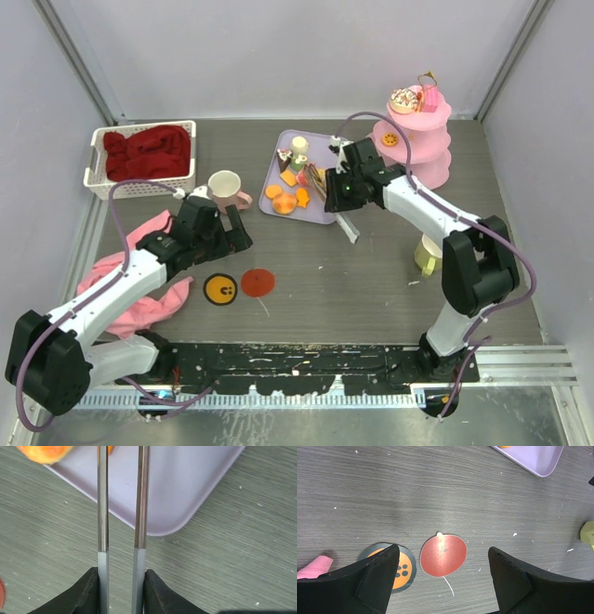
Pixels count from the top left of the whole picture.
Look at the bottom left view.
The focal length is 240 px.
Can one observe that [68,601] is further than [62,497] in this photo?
No

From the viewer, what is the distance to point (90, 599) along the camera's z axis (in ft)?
0.312

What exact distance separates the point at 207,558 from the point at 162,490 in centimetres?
7.5

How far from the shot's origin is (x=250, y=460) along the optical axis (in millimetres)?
207

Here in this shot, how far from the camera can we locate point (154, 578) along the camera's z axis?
0.390ft

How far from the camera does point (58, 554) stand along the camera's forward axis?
25.8cm

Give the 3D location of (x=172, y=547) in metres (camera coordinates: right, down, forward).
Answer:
(0.022, 0.017, 0.233)

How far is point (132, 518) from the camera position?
22.6 cm

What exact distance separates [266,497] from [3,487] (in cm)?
25.8

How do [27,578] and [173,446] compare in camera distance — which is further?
[27,578]

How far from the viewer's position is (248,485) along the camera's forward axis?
0.211m

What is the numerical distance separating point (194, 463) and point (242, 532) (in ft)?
0.237

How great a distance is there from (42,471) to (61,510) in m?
0.044

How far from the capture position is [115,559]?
0.810 ft

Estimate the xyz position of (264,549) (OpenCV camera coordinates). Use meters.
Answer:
(0.099, 0.017, 0.219)

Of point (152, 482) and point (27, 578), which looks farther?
point (27, 578)

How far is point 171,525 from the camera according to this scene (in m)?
0.221
